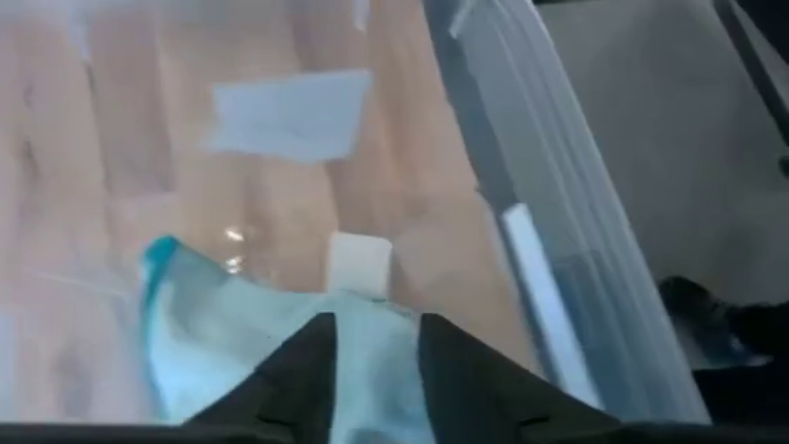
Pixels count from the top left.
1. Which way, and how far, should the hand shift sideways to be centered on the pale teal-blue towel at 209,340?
Left 0.076 m.
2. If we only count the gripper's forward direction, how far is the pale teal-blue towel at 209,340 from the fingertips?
0.102 m.
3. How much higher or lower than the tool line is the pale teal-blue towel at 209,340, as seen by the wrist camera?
Down 0.060 m.
